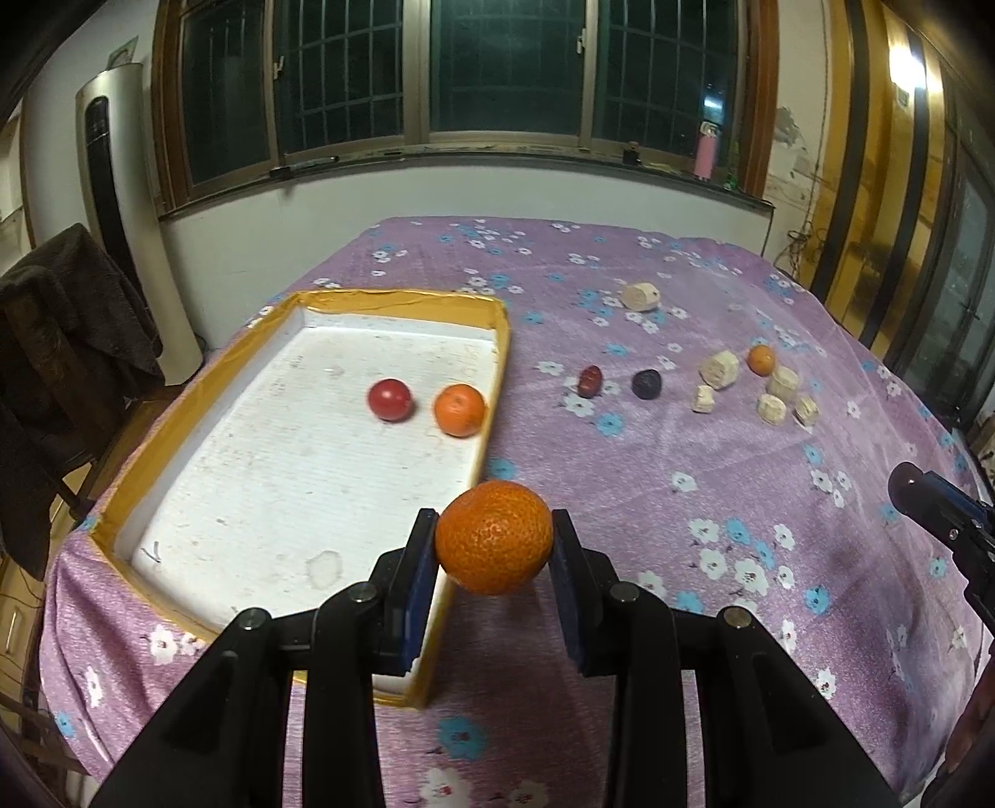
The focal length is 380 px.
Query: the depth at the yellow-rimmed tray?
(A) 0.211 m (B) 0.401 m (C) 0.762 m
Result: A
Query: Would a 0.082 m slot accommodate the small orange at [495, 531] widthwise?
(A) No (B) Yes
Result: B
